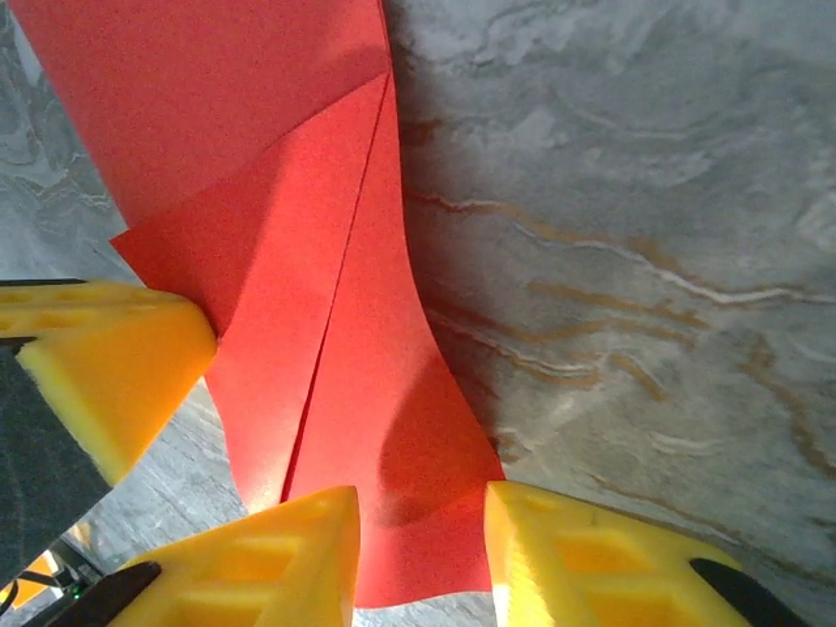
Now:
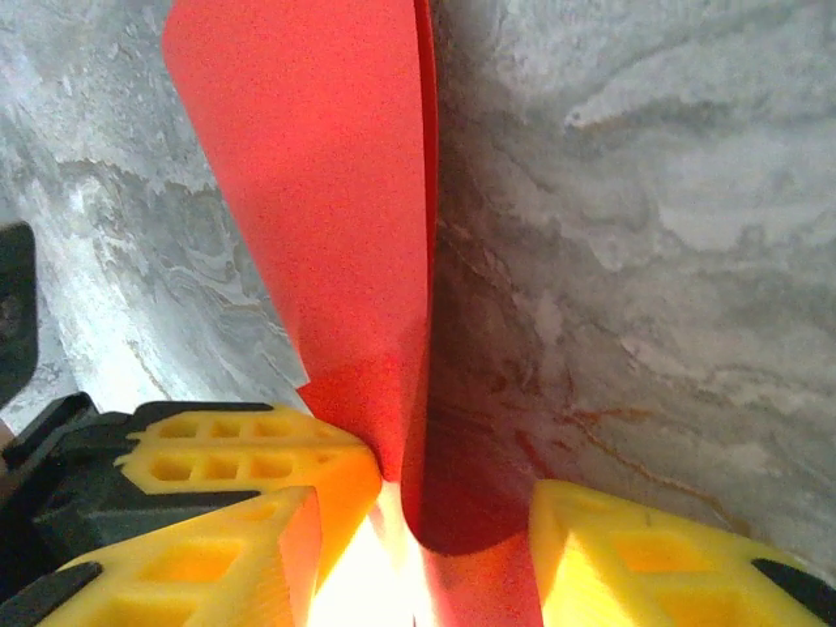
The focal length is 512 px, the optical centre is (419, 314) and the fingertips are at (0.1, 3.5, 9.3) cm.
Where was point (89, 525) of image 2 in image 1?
out of view
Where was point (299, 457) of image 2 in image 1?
[103, 313]
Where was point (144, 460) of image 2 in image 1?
out of view
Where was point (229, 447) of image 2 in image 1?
[10, 307]
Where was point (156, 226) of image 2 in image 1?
out of view
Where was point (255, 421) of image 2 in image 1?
[57, 291]
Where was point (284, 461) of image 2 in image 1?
[80, 316]
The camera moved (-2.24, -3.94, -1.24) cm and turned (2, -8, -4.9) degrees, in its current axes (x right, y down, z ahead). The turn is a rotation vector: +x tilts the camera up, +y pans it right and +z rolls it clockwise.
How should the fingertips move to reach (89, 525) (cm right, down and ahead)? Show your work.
Same point in image 1: out of view, so can't triangulate
Estimated depth ≈ 10.7 cm
Right of the camera = (x - centre x) · depth / focal length = (89 - 419) · 10.7 / 512 = -6.9 cm
Down from the camera = (y - centre y) · depth / focal length = (525 - 314) · 10.7 / 512 = 4.4 cm
From the fingertips = (right, down, depth) - fingertips = (-6.9, 4.4, 10.7) - (0.1, 3.5, 9.3) = (-7.0, 0.9, 1.4) cm
Between the fingers? no
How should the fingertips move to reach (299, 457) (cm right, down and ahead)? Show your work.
Same point in image 1: (103, 313)
Lens distortion: small
With the camera's turn undone = (103, 313) rotated by (-2, 8, 4.9) degrees = (195, 308)
Parallax in y = 308 - 457 = -149 px
Pixels from centre = 308 - 314 = -6 px
Depth = (focal length · move down - pixels from centre · move ahead) / parallax = (512 · (-3.94) - (-6) · (-1.24)) / (-149) = (-2017.28 - 7.44) / (-149) = -2024.72 / (-149) = 13.6 cm
Right of the camera = (x - centre x) · depth / focal length = (299 - 419) · 13.6 / 512 = -3.2 cm
Down from the camera = (y - centre y) · depth / focal length = (457 - 314) · 13.6 / 512 = 3.8 cm
From the fingertips = (right, down, depth) - fingertips = (-3.2, 3.8, 13.6) - (0.1, 3.5, 9.3) = (-3.3, 0.3, 4.3) cm
Between the fingers? no
